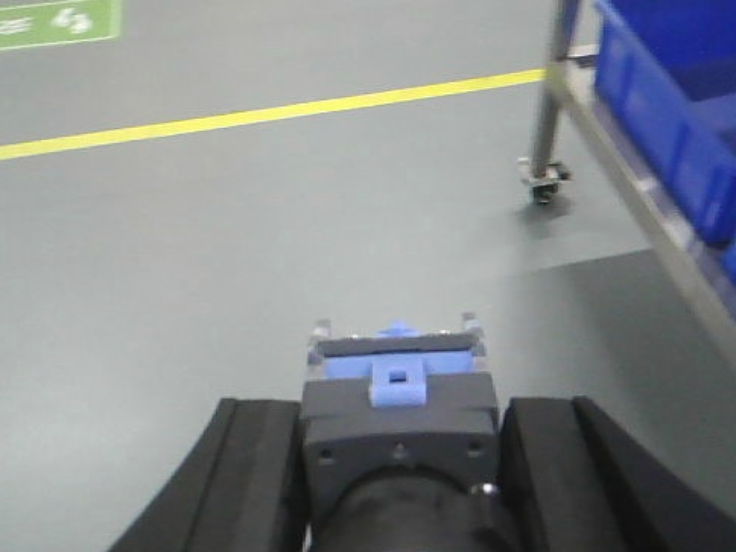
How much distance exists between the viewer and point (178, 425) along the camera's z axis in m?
1.34

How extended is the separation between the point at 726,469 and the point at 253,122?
4.404ft

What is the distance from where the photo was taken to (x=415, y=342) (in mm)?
128

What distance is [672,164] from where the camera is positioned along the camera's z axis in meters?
1.09

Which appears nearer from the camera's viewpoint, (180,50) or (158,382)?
(158,382)

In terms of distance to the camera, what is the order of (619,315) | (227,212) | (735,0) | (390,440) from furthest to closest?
1. (227,212)
2. (619,315)
3. (735,0)
4. (390,440)

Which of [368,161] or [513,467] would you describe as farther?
[368,161]

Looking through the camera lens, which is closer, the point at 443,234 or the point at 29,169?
the point at 443,234

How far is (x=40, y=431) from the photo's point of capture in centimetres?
135.4

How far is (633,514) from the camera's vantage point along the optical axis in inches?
3.52

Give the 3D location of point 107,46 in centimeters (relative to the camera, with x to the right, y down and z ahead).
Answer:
(-75.6, -67.0, 222.3)

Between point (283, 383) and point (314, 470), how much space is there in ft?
4.27

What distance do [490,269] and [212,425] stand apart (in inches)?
57.62

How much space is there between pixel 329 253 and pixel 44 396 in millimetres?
601

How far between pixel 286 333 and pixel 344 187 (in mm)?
437

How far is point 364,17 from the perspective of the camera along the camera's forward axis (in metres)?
2.28

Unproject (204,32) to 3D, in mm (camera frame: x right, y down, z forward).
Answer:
(-485, -726, 2255)

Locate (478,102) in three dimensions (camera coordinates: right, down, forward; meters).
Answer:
(0.291, -0.458, 1.958)

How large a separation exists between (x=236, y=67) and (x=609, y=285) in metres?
1.21

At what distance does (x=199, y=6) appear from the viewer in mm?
2364

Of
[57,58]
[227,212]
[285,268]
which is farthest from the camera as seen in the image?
[57,58]

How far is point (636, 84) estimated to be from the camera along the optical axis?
1.15m

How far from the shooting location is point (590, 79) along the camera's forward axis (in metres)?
1.33
